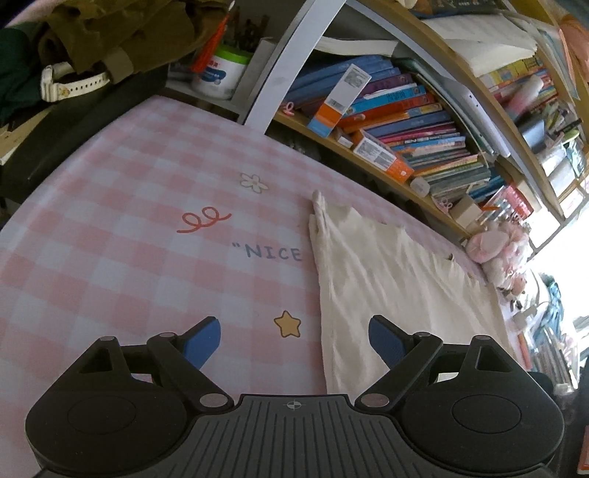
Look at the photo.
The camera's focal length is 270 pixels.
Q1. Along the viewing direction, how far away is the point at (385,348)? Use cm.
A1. 11.8 cm

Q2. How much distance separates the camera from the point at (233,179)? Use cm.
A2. 31.6 cm

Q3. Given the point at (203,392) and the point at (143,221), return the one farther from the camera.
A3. the point at (143,221)

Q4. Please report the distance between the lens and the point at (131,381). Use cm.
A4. 6.2 cm

